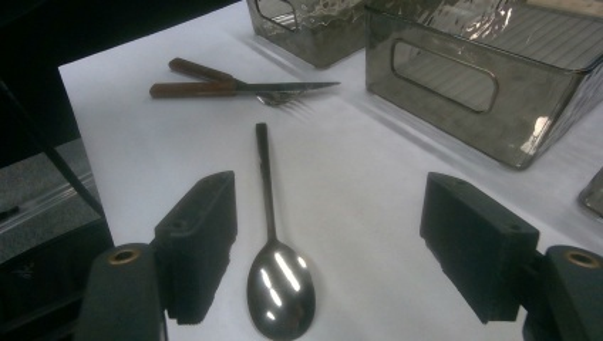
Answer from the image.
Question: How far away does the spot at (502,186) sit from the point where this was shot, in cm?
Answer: roughly 20.3 cm

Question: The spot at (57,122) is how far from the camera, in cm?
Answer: roughly 118.3 cm

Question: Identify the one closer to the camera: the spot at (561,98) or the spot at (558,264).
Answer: the spot at (558,264)

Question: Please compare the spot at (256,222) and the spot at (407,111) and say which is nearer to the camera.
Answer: the spot at (256,222)

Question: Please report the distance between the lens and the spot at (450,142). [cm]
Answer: roughly 23.5 cm

